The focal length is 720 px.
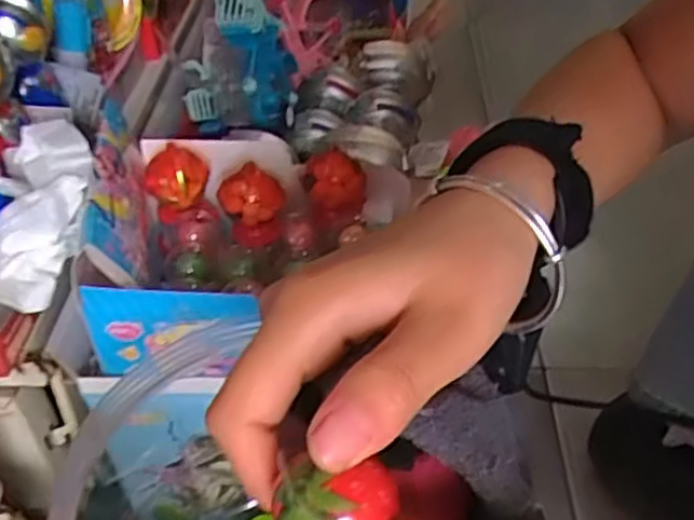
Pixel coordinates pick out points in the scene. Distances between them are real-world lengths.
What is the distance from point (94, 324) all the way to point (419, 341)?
0.912 feet

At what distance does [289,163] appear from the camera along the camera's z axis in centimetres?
50.5

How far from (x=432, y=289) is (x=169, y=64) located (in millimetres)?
576

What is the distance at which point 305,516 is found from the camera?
0.548 ft

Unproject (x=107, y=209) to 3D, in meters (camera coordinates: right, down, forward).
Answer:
(-0.135, -0.028, 0.403)

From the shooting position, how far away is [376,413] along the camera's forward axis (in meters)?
0.17

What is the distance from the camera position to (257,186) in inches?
17.96

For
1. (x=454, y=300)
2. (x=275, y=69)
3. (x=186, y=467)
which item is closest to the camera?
(x=454, y=300)

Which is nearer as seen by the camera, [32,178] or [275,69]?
[32,178]

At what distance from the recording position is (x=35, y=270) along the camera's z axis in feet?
1.36

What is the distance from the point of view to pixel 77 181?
423mm

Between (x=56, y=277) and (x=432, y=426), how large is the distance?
29.6 centimetres

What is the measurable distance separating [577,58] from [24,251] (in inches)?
12.93

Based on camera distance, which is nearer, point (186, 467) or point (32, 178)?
point (32, 178)

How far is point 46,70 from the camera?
51.5 centimetres

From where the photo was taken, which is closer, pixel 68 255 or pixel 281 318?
pixel 281 318

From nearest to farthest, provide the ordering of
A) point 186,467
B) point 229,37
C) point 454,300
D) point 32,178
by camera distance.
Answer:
1. point 454,300
2. point 32,178
3. point 186,467
4. point 229,37

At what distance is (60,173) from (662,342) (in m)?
0.40

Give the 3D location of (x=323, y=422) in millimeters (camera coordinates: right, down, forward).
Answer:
(-6, 38, 170)

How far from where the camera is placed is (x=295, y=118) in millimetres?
657

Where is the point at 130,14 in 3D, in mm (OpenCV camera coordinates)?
(-214, -242, 704)

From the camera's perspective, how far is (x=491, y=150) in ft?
0.89
